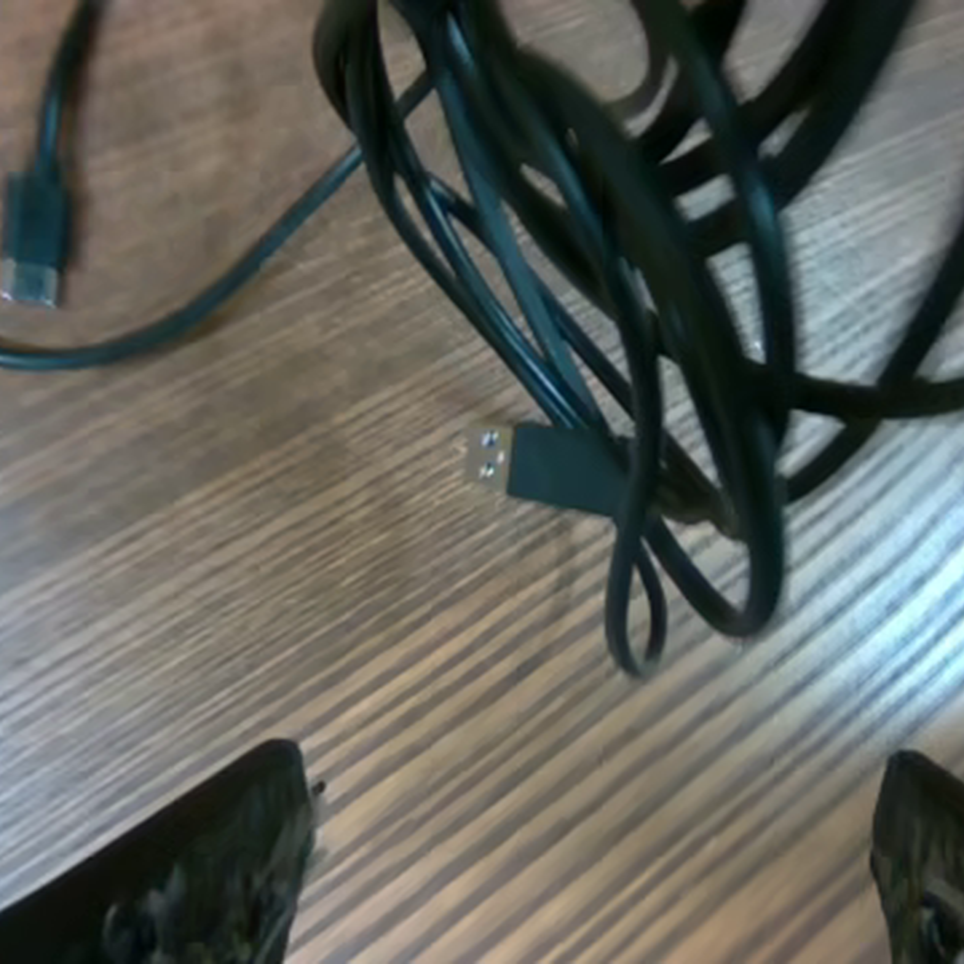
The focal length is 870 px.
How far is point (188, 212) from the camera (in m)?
0.171
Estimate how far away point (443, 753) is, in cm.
18.2
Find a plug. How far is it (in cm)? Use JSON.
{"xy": [33, 215], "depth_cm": 16.0}
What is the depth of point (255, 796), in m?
0.080
